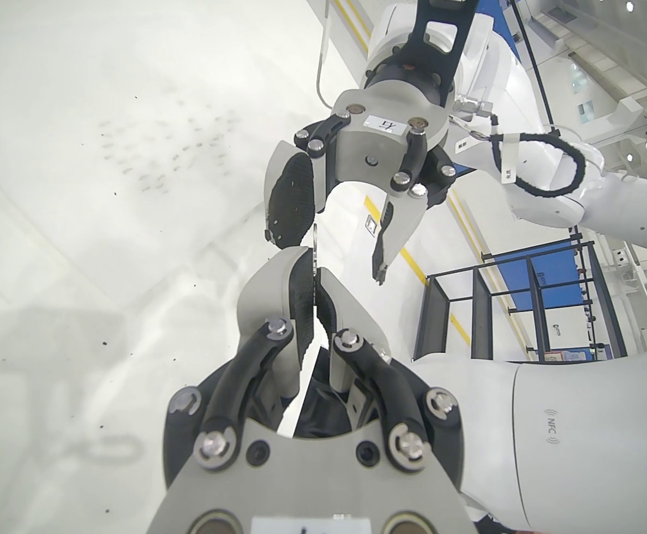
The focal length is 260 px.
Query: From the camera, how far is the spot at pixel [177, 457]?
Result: 5.9 cm
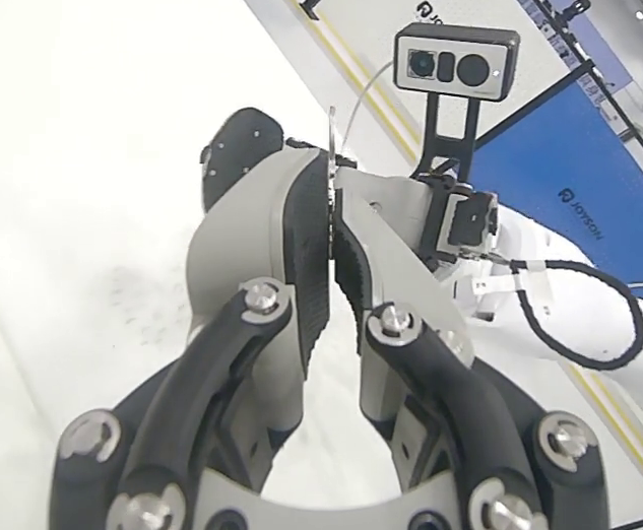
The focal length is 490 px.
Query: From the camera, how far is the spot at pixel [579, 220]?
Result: 291.2 cm
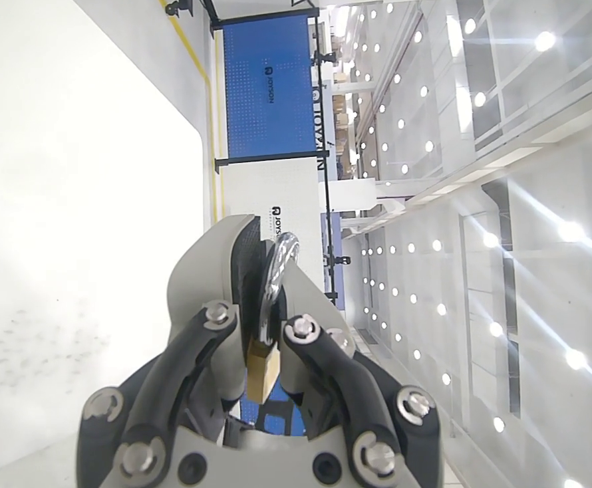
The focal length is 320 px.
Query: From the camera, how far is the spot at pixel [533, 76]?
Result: 438.0 cm
